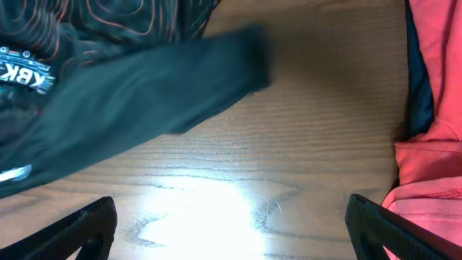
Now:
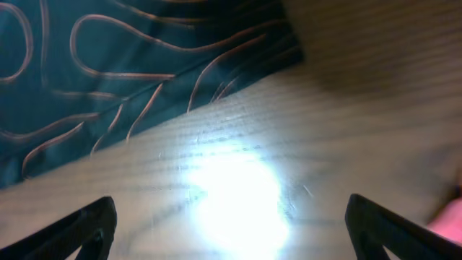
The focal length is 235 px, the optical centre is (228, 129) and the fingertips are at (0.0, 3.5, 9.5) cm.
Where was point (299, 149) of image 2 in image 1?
[271, 176]
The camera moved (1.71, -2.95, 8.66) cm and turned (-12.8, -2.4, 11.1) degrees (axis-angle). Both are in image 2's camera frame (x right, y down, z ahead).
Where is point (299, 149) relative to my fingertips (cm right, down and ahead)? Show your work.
Same point in image 1: (271, 176)
Lens distortion: small
Without the rotation = (271, 176) rotated by (12.8, 2.4, -11.1) degrees = (284, 113)
Parallax in y = 113 - 149 = -36 px
Pixels from centre = 113 - 129 = -16 px
Depth = (focal length × move down - pixels from centre × move ahead) / parallax = (235 × (-2.95) - (-16) × 8.66) / (-36) = (-693.25 - (-138.56)) / (-36) = -554.69 / (-36) = 15.4 cm
Right of the camera = (x - centre x) × depth / focal length = (299 - 228) × 15.4 / 235 = 4.7 cm
Down from the camera = (y - centre y) × depth / focal length = (149 - 129) × 15.4 / 235 = 1.3 cm
Offset = (right, down, depth) - fingertips = (4.7, 1.3, 15.4) - (0.0, 3.5, 9.5) = (4.7, -2.2, 5.9) cm
Would the fingertips close on that exact spot? no
